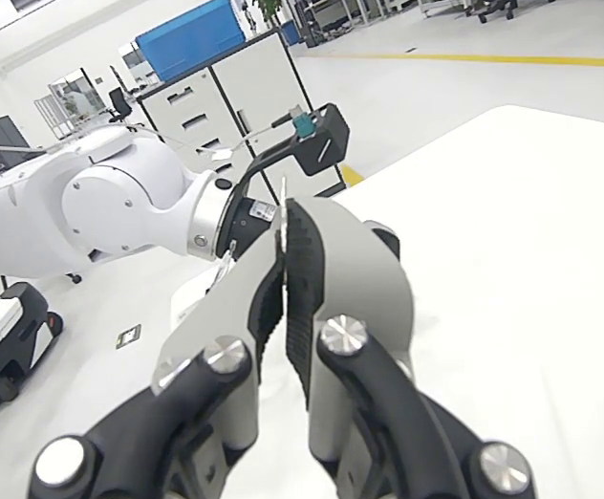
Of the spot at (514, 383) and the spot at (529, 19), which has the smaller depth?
spot at (514, 383)
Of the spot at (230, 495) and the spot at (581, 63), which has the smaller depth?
spot at (230, 495)
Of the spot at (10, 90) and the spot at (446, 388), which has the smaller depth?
spot at (446, 388)
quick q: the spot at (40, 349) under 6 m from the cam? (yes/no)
Yes
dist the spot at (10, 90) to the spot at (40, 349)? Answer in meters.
5.23
